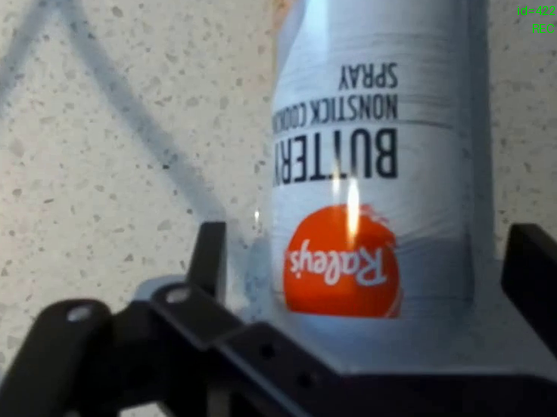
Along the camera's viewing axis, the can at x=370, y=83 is 14.5 centimeters out.
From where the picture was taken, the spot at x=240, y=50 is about 19.3 centimeters away.
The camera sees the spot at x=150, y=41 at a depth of 18.9 centimeters.
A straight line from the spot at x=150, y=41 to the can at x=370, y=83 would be 8.6 centimeters long.
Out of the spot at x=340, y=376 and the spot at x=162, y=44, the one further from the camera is the spot at x=162, y=44.
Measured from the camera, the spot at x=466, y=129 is 15.5 centimeters away.
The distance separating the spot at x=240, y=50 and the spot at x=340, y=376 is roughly 13.5 centimeters.
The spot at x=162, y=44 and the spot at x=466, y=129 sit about 10.5 centimeters from each other.
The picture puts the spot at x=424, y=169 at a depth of 14.5 centimeters.
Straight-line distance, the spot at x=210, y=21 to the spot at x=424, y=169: 9.6 centimeters.
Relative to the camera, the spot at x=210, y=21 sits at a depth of 19.3 centimeters.
